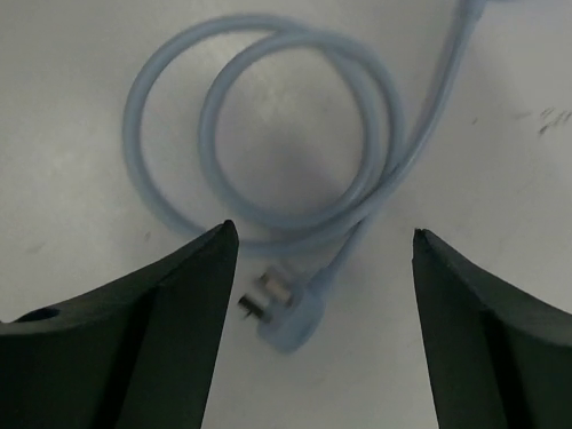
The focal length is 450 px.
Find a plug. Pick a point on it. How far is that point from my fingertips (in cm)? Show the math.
Where the fingertips would meet: at (323, 237), depth ≈ 14.9 cm
Plug: at (291, 317), depth ≈ 25.8 cm
Ahead = object depth - fingertip depth = 25.8 - 14.9 = 10.9 cm
Right of the fingertips ≈ -2.3 cm
Down from the fingertips ≈ 5.9 cm
Distance = √(ahead² + right² + down²) = √(10.9² + (-2.3)² + 5.9²) = 12.6 cm
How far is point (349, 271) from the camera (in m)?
0.263
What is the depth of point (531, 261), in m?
0.294
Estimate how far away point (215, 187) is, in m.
0.233
